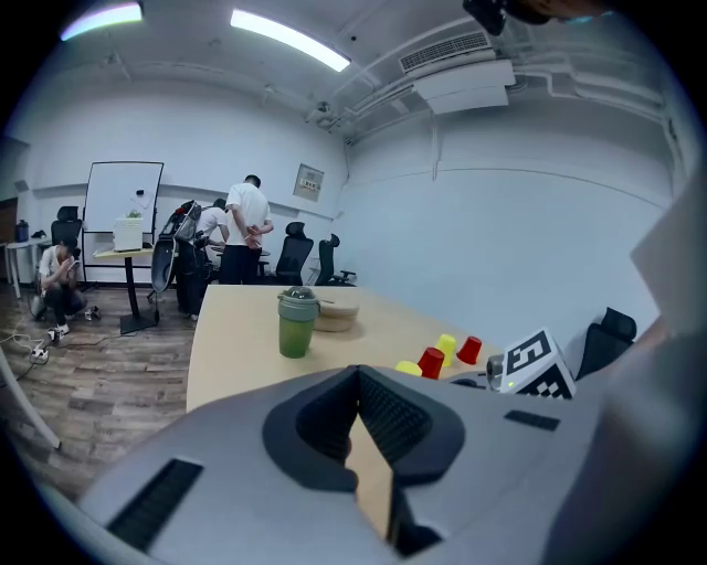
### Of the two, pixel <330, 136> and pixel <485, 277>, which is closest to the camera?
pixel <485, 277>

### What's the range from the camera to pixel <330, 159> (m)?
about 2.54 m

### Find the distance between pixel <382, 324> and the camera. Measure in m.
about 0.62 m

